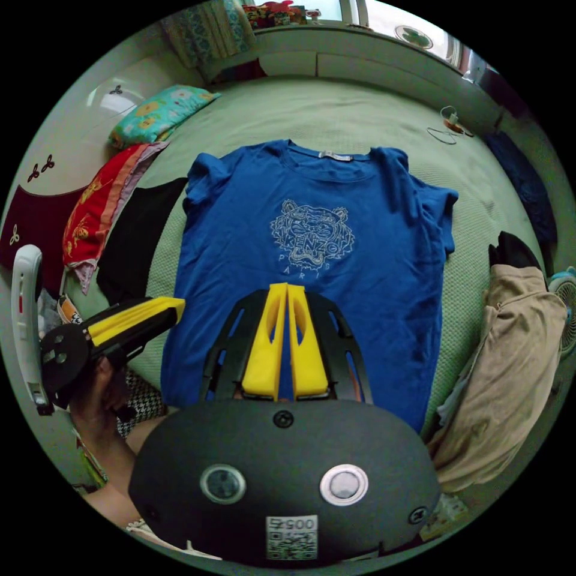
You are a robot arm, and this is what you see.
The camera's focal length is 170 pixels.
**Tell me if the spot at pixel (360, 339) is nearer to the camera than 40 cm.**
Yes.

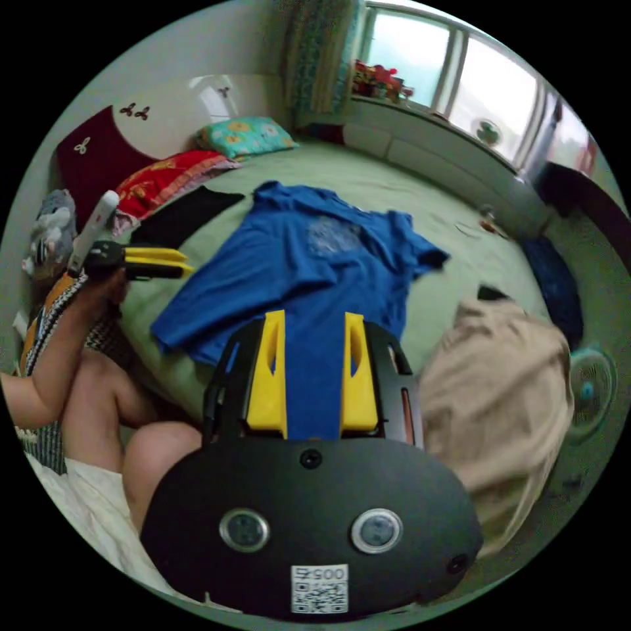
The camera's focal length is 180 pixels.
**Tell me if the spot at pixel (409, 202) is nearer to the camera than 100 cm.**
Yes.

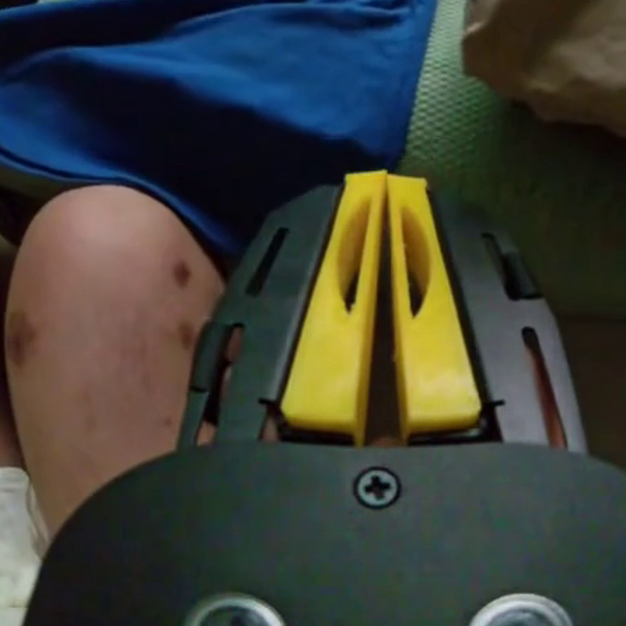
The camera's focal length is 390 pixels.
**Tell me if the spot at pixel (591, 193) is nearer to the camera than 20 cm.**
No.

